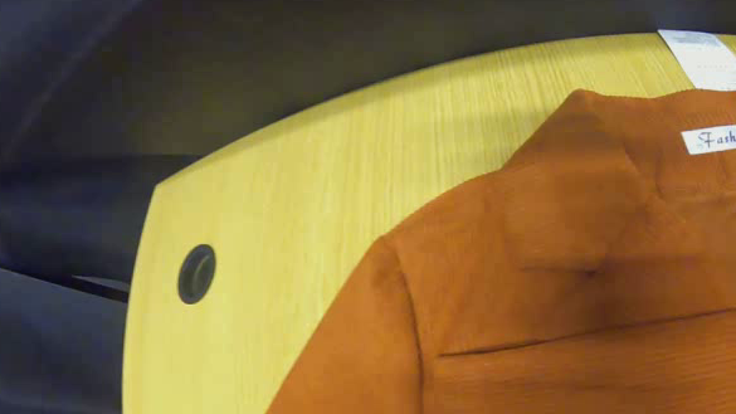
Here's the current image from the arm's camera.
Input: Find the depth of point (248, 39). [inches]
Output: Approximately 9.3 in.
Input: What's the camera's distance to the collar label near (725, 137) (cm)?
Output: The depth is 15.6 cm.
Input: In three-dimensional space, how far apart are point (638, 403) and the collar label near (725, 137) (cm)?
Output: Around 16.8 cm.
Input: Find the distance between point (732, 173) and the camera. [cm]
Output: About 14.7 cm.
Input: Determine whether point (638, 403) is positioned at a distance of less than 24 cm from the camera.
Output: Yes
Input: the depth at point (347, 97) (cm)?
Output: It's roughly 33.2 cm from the lens.
